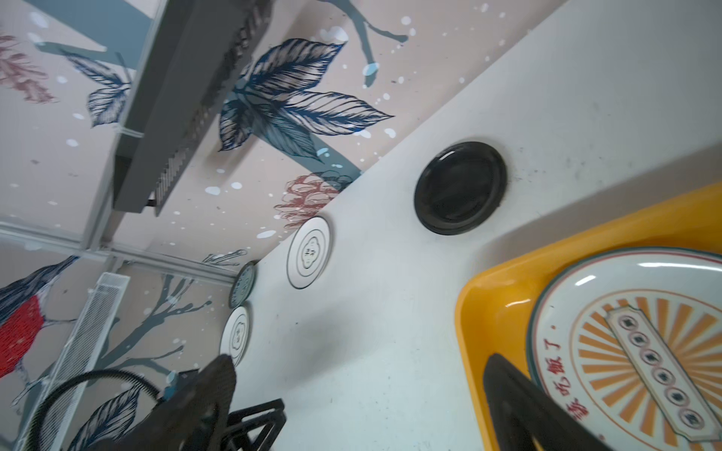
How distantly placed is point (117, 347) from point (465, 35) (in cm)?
103.0

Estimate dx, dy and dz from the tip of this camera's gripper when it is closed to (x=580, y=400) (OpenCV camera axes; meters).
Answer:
(0.198, 0.099, 0.131)

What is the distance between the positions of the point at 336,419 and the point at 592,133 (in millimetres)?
550

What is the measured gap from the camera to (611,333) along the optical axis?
227 mm

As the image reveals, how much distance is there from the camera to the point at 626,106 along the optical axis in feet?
0.976

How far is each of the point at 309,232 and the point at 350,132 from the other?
0.892ft

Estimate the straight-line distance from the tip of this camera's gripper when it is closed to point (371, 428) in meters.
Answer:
0.384

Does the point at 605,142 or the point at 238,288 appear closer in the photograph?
the point at 605,142

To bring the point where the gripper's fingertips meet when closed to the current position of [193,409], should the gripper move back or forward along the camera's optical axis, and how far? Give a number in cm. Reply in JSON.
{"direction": "back", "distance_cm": 2.3}

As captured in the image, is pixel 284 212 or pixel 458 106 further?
pixel 284 212

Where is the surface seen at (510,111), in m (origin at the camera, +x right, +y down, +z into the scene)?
(0.238, -0.163, 0.398)

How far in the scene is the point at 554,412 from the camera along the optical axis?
67 mm

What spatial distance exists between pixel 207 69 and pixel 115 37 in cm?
25.3

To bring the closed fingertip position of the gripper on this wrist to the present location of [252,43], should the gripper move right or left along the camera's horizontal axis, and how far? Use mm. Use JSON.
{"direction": "left", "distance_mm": 118}

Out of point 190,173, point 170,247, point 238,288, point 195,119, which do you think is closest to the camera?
point 195,119

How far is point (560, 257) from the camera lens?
0.252 m

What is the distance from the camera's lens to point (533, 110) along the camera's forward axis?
37.3 centimetres

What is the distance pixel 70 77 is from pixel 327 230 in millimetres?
507

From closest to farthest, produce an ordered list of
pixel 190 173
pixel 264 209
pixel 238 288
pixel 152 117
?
pixel 152 117
pixel 190 173
pixel 264 209
pixel 238 288

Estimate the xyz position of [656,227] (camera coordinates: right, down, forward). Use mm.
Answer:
(251, 4, 213)

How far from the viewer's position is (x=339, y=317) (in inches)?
20.18

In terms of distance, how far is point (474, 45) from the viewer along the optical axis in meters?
0.446

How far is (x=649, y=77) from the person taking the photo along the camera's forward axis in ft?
0.957

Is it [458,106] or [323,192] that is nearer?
[458,106]

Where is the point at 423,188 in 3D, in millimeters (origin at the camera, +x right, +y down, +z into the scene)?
(113, -55, 449)

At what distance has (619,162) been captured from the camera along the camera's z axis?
0.935ft

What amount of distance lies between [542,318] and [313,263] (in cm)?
47.5
